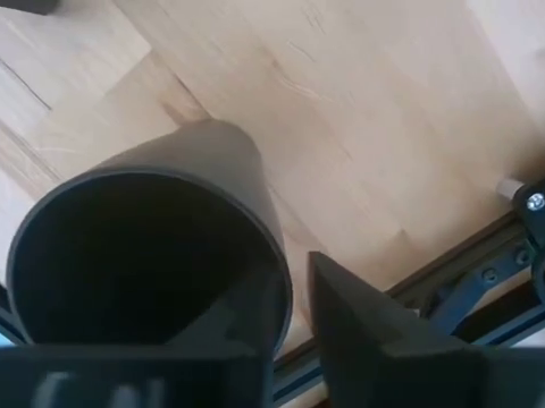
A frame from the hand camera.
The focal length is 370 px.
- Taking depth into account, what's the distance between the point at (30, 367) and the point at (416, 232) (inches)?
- 8.2 inches
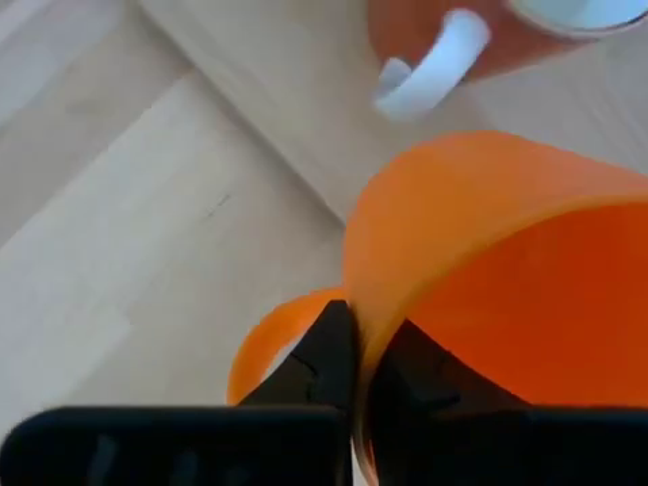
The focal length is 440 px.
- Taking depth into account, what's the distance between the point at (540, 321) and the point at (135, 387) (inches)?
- 10.1 inches
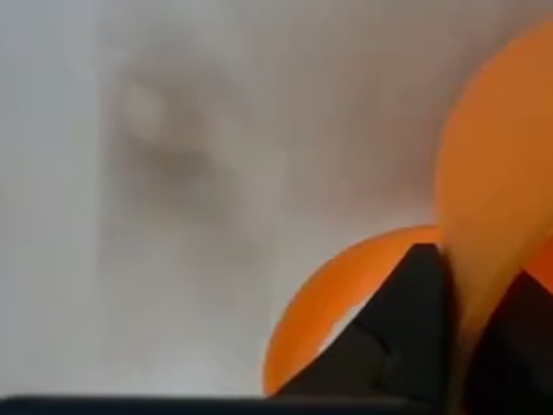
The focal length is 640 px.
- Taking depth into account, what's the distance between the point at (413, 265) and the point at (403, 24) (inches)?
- 3.2 inches
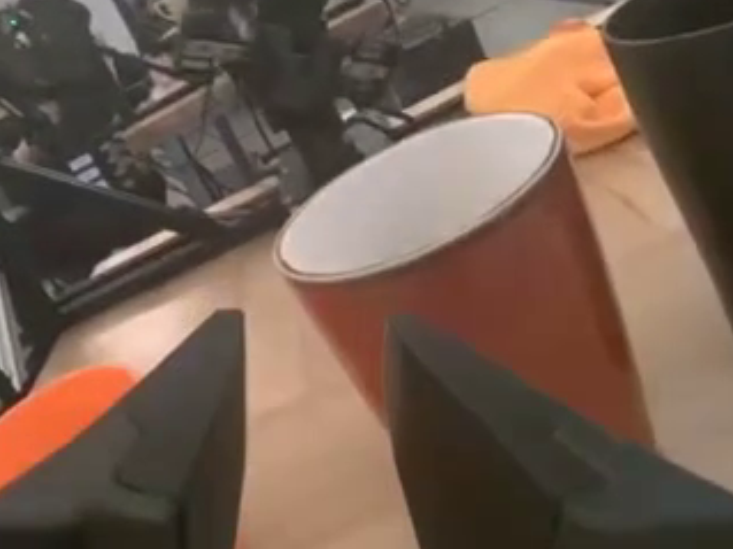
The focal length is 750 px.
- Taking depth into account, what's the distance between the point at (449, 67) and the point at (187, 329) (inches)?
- 82.4 inches
